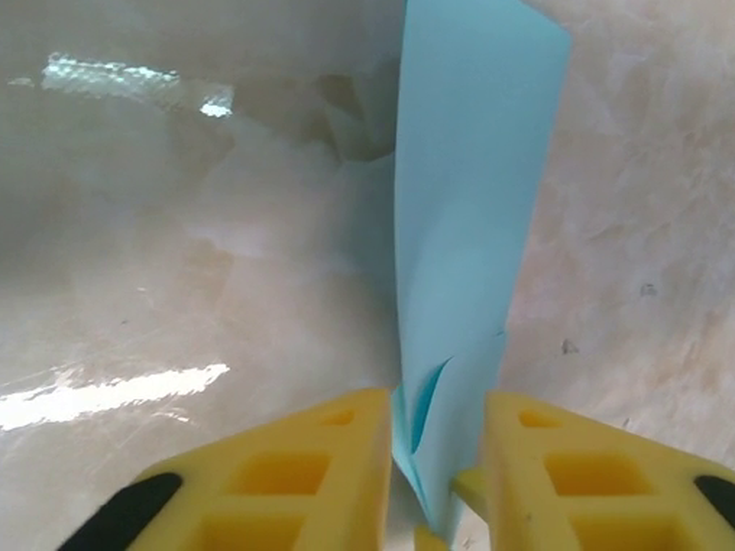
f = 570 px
How much space is there between your fingertips and the paper @ column 472, row 146? -> It measures 3.2 inches.
